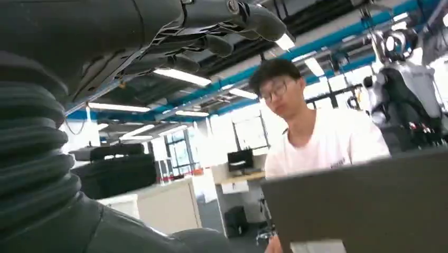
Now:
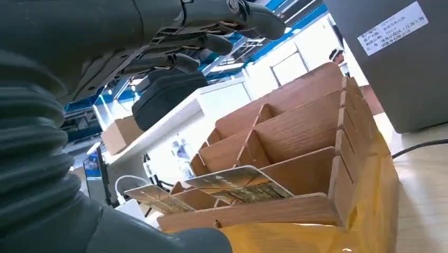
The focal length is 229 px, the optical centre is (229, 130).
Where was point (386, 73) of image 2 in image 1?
out of view
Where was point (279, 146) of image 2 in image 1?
out of view
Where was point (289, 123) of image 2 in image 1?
out of view
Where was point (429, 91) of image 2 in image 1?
out of view
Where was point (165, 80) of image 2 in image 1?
[107, 158]
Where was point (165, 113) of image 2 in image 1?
[95, 193]
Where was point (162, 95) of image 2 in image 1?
[98, 175]
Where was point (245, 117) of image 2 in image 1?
out of view
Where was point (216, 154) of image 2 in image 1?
out of view
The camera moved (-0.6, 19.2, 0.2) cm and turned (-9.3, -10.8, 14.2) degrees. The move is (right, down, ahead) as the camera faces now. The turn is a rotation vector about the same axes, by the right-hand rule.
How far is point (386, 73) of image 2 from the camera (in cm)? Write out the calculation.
In image 1: out of view, so can't triangulate
Depth by eye ≈ 30.8 cm
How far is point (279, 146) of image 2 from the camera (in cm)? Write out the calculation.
In image 1: out of view, so can't triangulate
Depth by eye ≈ 25.3 cm
